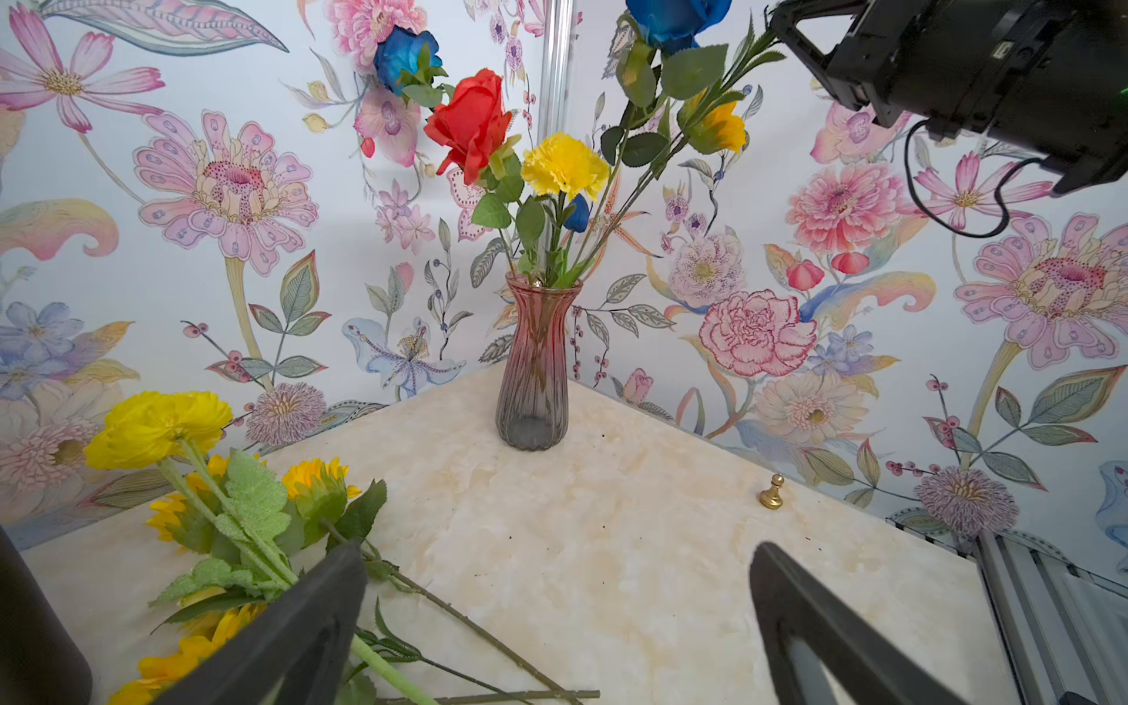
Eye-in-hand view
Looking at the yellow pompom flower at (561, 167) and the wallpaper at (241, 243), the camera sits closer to the yellow pompom flower.
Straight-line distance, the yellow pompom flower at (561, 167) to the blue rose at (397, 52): 27.0 cm.
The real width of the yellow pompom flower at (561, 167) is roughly 6.8 cm.
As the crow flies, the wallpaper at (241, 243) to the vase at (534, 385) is 35.6 cm.
